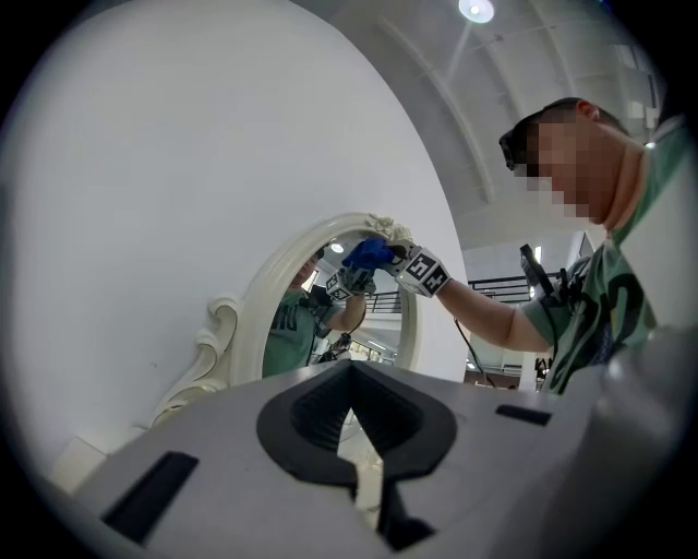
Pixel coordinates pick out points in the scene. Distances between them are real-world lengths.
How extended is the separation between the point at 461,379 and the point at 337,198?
190.2 centimetres

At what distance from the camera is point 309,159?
35.4cm

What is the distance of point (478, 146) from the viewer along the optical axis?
285.2cm

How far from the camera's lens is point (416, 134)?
1.05 metres

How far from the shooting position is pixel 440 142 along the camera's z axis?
3.15 metres

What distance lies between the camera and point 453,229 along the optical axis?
1287 millimetres

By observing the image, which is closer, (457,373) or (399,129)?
(399,129)

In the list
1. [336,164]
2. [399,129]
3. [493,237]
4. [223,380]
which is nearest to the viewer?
[223,380]

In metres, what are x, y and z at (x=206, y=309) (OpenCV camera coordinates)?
(-0.222, 0.047, 0.208)

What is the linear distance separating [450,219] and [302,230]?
1456 millimetres

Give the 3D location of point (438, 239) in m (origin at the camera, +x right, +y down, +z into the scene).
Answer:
(0.554, -0.246, 0.932)

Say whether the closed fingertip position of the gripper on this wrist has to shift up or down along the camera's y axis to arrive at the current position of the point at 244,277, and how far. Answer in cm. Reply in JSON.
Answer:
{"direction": "up", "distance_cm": 5.6}

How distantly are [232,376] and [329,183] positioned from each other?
454 mm

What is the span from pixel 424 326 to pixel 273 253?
649mm

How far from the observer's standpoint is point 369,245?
0.42m

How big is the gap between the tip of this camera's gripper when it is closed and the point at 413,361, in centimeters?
50.6

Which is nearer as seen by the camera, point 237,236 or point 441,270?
point 237,236

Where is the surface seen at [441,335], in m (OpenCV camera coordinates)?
(0.508, 0.312, 0.818)

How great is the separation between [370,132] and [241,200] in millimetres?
642

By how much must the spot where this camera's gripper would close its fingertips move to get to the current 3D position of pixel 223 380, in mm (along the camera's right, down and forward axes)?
(-195, 97, 77)

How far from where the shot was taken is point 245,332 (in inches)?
8.39

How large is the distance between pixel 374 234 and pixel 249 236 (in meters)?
0.31

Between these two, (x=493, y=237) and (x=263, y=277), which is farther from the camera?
(x=493, y=237)

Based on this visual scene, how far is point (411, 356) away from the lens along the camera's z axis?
51.2 centimetres

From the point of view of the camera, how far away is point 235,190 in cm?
24.5

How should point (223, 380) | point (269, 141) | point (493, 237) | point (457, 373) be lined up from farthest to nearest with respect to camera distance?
point (493, 237)
point (457, 373)
point (269, 141)
point (223, 380)

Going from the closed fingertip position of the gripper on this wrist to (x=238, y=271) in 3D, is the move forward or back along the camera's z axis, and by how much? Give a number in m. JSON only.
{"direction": "forward", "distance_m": 0.137}
